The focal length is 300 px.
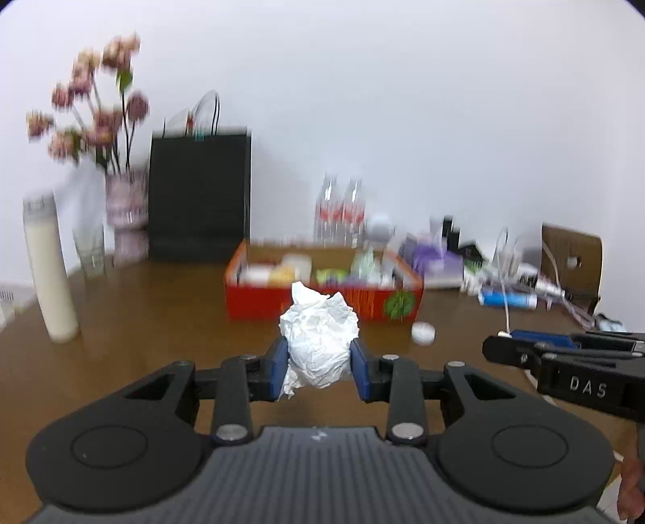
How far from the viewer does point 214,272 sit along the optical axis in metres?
0.644

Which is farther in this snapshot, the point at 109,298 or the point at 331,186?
the point at 331,186

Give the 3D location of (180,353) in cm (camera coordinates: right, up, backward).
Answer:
(-19.1, -11.2, -36.5)

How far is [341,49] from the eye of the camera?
2.080 feet

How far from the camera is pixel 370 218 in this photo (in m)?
0.767

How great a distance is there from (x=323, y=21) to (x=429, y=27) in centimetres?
31.3

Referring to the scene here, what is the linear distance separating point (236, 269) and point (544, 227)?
0.912 meters

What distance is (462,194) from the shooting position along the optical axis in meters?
0.812

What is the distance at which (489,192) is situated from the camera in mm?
818

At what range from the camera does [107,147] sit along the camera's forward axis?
49.9 centimetres

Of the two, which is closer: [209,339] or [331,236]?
[209,339]

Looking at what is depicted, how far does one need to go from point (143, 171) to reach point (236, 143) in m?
0.250

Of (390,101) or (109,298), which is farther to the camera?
(390,101)

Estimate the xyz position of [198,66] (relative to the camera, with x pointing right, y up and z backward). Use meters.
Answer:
(-0.321, 0.531, -0.607)

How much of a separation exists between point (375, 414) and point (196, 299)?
377 mm

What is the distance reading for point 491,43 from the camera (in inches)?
25.06

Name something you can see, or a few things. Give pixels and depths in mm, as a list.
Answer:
- crumpled tissue [319,342]: 137 mm
- red box [369,305]: 472 mm
- counter [141,323]: 420 mm

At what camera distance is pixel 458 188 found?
0.804m
